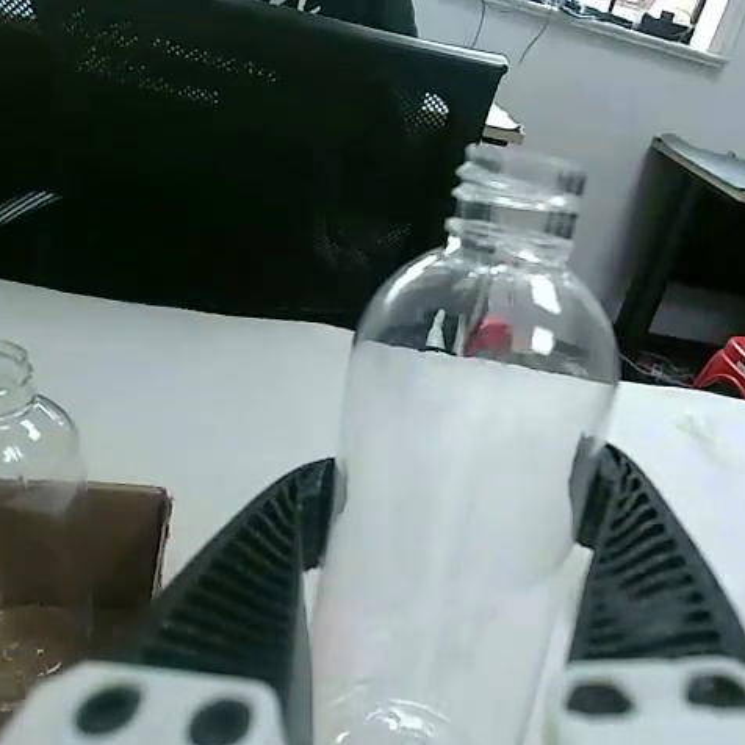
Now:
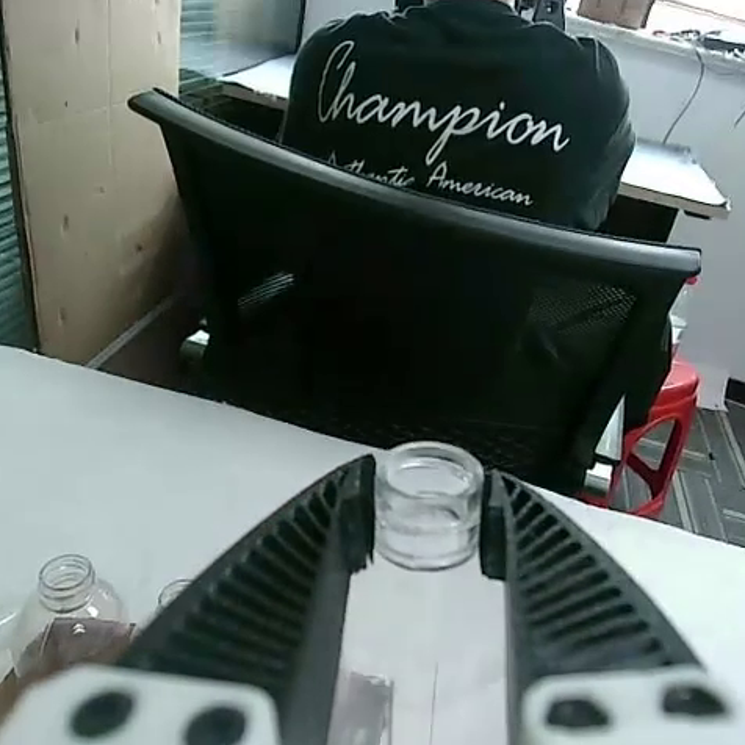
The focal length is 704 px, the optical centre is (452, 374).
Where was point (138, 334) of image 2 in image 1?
out of view
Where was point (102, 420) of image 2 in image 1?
out of view
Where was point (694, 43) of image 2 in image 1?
out of view
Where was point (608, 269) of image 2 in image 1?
[413, 71]
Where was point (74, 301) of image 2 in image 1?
out of view
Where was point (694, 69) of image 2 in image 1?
[476, 7]
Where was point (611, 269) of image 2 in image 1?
[417, 71]
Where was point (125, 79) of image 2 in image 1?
out of view
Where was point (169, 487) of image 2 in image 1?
out of view
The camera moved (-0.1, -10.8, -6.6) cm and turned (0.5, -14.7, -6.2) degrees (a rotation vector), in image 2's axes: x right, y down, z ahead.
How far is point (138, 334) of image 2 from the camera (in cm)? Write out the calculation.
Match in image 1: out of view, so can't triangulate
Depth ≈ 138.1 cm
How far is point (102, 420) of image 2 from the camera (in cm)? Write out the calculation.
Match in image 1: out of view, so can't triangulate
Depth ≈ 49.6 cm
